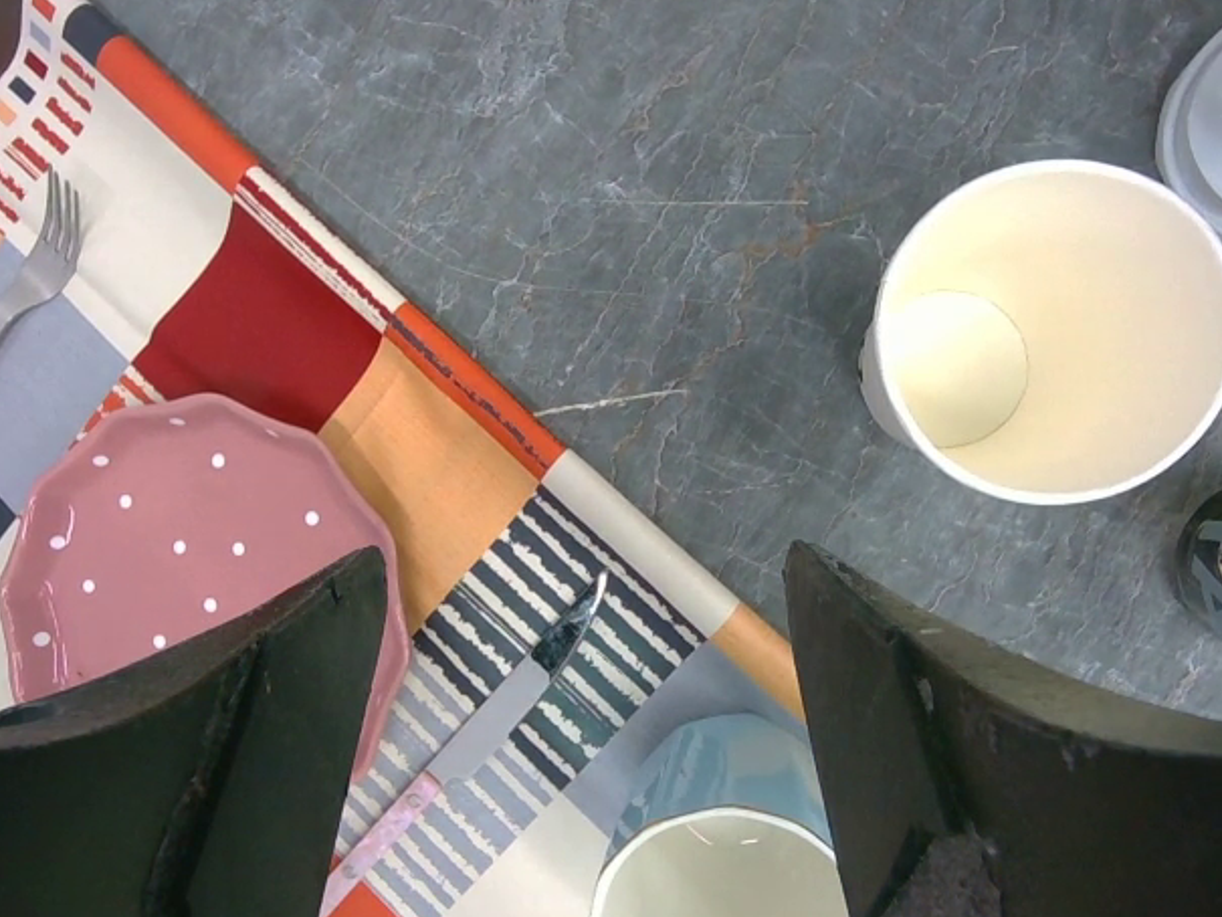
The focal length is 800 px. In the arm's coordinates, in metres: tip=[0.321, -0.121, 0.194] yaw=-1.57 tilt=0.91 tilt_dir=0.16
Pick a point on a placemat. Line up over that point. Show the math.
Placemat: at (259, 318)
Spot straight below the gripper: (678, 510)
Offset right in the picture ≈ -0.185 m
Offset up in the picture ≈ 0.086 m
Picture right, in the arm's axes = (cos(yaw), sin(yaw)) = (cos(-1.57), sin(-1.57)) = (0.001, -1.000)
Picture up, in the arm's axes = (-sin(yaw), cos(yaw)) = (1.000, 0.001)
Move = offset right × picture right + offset up × picture up = -0.185 × (0.001, -1.000) + 0.086 × (1.000, 0.001) = (0.086, 0.185) m
Goal = tip + move = (0.321, -0.121) + (0.086, 0.185) = (0.407, 0.064) m
Length of the move = √(0.086² + 0.185²) = 0.204 m
Lined up before the move (within 0.02 m)? 0.204 ≥ 0.02, so no
